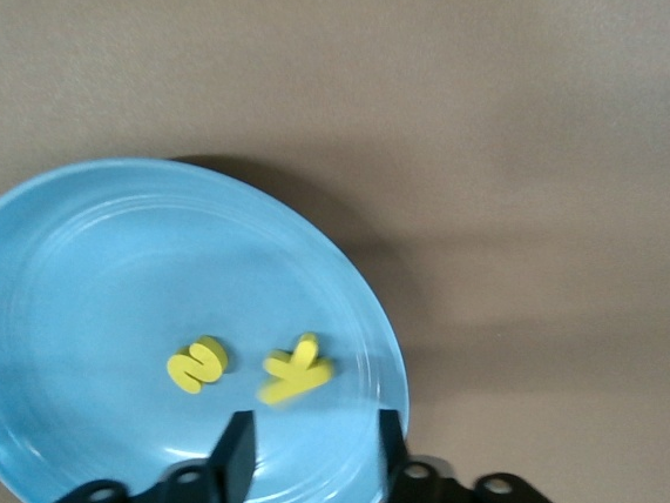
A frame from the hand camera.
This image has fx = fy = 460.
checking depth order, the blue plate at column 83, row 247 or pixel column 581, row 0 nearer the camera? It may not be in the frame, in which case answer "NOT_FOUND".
Pixel column 581, row 0.
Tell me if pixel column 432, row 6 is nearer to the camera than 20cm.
Yes.
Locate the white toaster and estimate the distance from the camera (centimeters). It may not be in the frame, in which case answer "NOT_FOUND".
NOT_FOUND
